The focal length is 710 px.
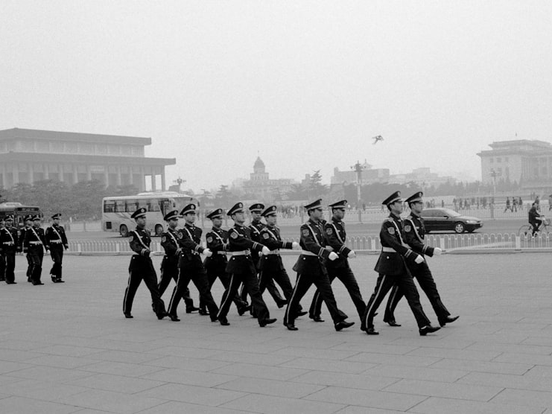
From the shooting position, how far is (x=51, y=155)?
78.9 metres

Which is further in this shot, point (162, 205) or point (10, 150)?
point (10, 150)

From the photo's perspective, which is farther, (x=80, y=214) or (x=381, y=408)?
(x=80, y=214)

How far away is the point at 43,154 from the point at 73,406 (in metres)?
77.7

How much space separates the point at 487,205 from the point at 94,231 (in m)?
24.2

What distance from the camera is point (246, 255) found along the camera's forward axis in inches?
309

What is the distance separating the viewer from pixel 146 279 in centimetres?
866

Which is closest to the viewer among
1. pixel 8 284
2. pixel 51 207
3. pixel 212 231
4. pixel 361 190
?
pixel 212 231

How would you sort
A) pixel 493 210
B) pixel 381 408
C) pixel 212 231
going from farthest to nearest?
pixel 493 210 > pixel 212 231 > pixel 381 408

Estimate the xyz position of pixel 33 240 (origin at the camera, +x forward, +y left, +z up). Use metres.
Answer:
(13.63, 4.64, -0.65)

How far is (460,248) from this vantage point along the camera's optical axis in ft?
53.5

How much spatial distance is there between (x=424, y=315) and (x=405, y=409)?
2435 mm

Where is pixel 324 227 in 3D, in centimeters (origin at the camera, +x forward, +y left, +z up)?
(747, -51, -22)

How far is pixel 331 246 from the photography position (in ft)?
24.3

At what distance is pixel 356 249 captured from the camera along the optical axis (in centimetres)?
1827

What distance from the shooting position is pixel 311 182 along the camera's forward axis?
76459 mm

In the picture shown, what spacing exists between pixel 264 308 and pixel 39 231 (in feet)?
25.2

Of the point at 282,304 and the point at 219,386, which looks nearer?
the point at 219,386

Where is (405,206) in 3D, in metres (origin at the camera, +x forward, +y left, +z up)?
(36.23, -6.65, 0.02)

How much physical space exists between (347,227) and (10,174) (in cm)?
5712

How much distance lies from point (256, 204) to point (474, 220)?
55.8 feet

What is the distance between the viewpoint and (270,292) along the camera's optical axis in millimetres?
8665

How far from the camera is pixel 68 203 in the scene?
56330 millimetres
